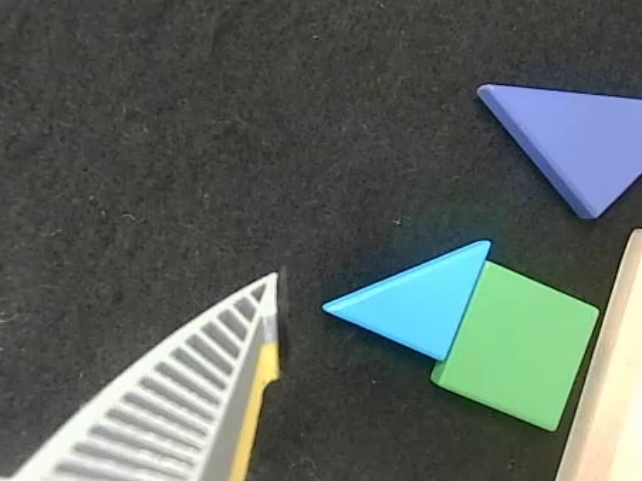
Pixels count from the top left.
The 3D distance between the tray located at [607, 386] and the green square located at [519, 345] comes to 1.2 inches.
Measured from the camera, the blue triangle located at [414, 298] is 6.5 inches away.
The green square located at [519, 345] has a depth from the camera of 6.7 inches.
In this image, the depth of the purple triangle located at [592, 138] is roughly 6.8 inches.
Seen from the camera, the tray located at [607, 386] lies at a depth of 7.1 inches.
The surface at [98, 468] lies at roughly 3.3 inches from the camera.
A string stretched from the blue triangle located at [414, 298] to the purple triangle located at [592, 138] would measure 2.6 inches.
